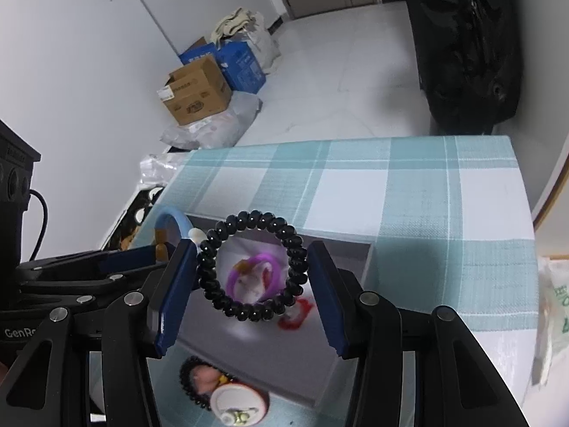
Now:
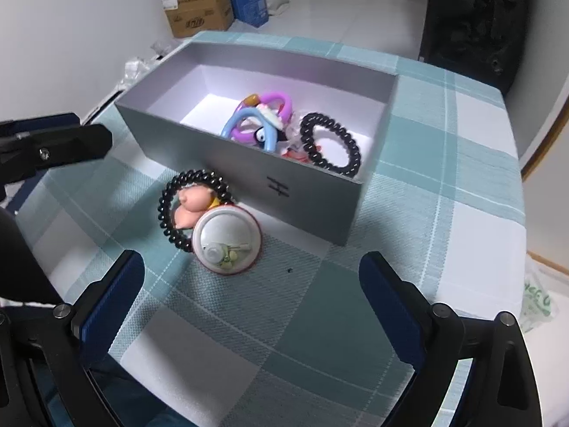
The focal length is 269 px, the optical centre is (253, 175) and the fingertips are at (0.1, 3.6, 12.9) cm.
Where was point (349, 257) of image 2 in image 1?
[341, 409]
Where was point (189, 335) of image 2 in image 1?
out of view
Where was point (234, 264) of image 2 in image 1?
[246, 422]
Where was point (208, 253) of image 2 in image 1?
[223, 419]
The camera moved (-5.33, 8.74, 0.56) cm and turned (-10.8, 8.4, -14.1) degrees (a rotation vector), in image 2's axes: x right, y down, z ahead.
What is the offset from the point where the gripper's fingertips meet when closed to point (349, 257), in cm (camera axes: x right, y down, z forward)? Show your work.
In image 1: (341, 409)
Lens distortion: significant, but it mostly cancels in the depth
With the camera's turn undone = (341, 409) rotated by (10.8, -8.4, 14.1) degrees = (246, 336)
Shift in x = 246 - 349 = -103 px
Pixels from centre = 246 - 253 = -7 px
Depth = (focal length * move right - pixels from centre * move ahead) / shift = (269 * (-5.33) - (-7) * 0.56) / (-103) = (-1433.77 - (-3.92)) / (-103) = -1429.85 / (-103) = 13.9 cm
Right of the camera ≈ 5.4 cm
Down from the camera ≈ 4.6 cm
From the fingertips = (right, down, depth) - fingertips = (5.4, 4.6, 13.9) - (0.1, 3.6, 12.9) = (5.3, 1.0, 1.0) cm
Between the fingers? no
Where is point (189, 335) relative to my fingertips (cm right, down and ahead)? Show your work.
In image 1: out of view, so can't triangulate
Depth by eye ≈ 13.0 cm
Right of the camera ≈ -3.6 cm
Down from the camera ≈ 9.1 cm
From the fingertips = (right, down, depth) - fingertips = (-3.6, 9.1, 13.0) - (0.1, 3.6, 12.9) = (-3.7, 5.5, 0.1) cm
Between the fingers? no
